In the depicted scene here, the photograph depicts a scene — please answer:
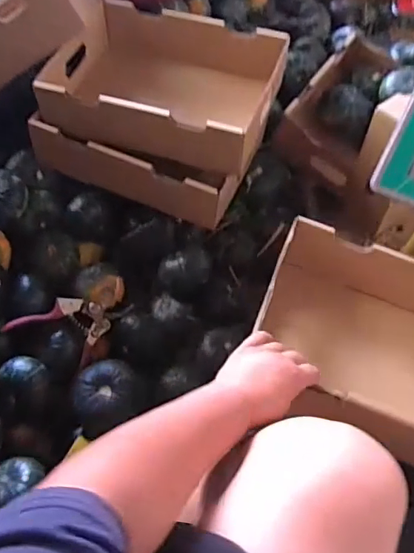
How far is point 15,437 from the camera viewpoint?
0.72 meters

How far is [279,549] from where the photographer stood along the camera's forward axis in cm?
34.9

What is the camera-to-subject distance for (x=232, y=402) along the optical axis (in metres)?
0.44

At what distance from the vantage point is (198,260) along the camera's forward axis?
2.760 ft

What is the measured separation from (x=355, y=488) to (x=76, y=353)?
516 millimetres

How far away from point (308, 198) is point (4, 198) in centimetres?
54.7

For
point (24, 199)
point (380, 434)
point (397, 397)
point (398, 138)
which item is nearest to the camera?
point (380, 434)

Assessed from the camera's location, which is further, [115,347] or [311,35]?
[311,35]

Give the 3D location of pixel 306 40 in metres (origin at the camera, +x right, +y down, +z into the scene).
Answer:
(0.220, -0.521, 1.131)

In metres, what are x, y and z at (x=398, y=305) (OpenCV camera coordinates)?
(0.293, 0.044, 0.770)

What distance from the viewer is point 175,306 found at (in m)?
0.85

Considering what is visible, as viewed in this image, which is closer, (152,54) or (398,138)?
(398,138)

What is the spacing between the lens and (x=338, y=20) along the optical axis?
1.38 meters

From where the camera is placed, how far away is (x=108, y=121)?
76.5 centimetres

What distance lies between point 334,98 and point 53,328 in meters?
0.72

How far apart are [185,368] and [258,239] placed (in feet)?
0.96

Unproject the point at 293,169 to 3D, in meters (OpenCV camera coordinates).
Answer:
(0.164, -0.203, 0.959)

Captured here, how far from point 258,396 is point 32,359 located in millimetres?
415

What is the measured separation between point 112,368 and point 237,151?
0.37 m

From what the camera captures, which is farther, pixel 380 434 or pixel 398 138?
pixel 398 138

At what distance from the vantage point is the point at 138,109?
2.404ft

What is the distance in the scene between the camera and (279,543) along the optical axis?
1.152ft

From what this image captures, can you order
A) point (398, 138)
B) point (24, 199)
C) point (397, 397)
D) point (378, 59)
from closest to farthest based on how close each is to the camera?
point (398, 138)
point (397, 397)
point (24, 199)
point (378, 59)
